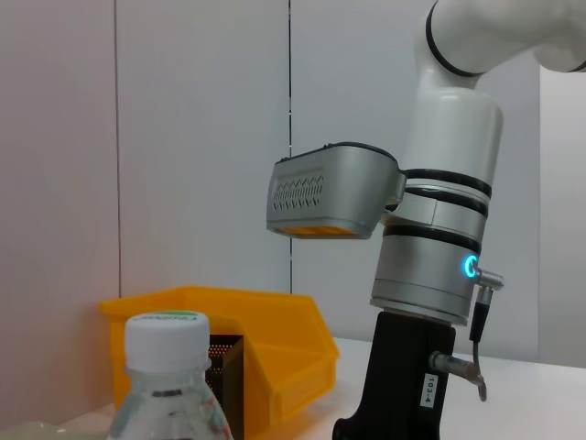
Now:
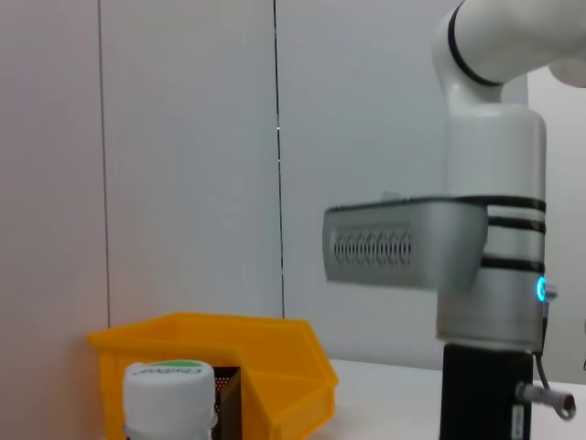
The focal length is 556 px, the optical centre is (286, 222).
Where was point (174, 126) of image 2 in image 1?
[187, 104]
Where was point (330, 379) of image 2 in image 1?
[332, 352]
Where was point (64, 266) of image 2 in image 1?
[77, 236]
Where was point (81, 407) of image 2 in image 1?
[92, 372]
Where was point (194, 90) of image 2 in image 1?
[207, 69]
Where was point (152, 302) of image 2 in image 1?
[162, 275]
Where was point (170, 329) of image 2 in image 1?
[179, 301]
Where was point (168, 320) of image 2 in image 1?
[176, 292]
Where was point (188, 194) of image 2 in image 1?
[199, 172]
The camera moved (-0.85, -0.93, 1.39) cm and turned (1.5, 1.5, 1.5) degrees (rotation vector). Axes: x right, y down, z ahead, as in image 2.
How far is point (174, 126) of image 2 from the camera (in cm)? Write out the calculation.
In image 1: (187, 104)
Lens distortion: small
Corrected for the turn = (187, 104) rotated by (-1.5, -1.5, -1.5) degrees = (170, 121)
Shift in y = 121 - 126 = -5 px, too small to triangulate
Depth by eye ~ 72.2 cm
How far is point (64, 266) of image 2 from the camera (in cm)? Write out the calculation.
In image 1: (77, 236)
Lens distortion: small
Corrected for the turn = (77, 236) rotated by (-1.5, -1.5, -1.5) degrees = (61, 257)
Shift in y = 257 - 266 = -9 px, too small to triangulate
Depth by eye ~ 56.7 cm
